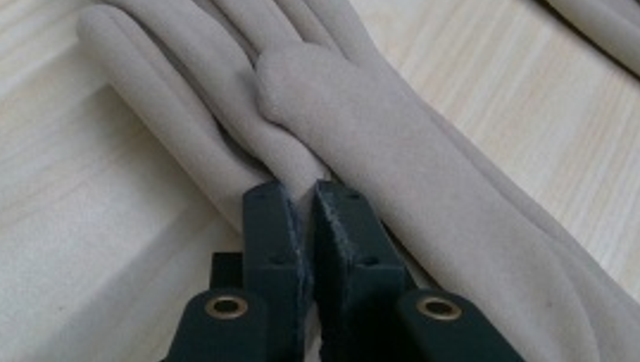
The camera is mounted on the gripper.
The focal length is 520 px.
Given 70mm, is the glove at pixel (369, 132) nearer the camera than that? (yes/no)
no
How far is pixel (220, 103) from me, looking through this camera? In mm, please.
116mm
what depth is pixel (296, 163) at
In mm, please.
111mm
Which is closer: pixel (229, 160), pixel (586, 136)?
pixel (229, 160)
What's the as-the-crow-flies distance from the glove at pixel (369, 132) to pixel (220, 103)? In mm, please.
36mm
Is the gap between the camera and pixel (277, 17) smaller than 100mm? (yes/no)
no
